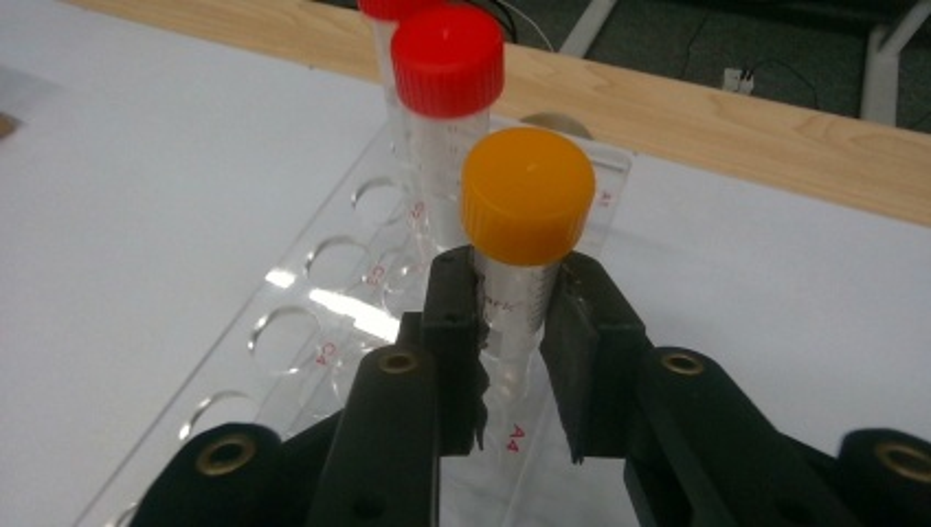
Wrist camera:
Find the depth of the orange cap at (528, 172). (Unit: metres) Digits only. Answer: 0.062
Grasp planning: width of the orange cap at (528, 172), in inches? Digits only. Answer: 0.6
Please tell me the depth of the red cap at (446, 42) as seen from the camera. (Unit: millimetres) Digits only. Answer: 84
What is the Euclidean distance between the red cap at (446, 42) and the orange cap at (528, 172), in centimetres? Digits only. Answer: 3.7
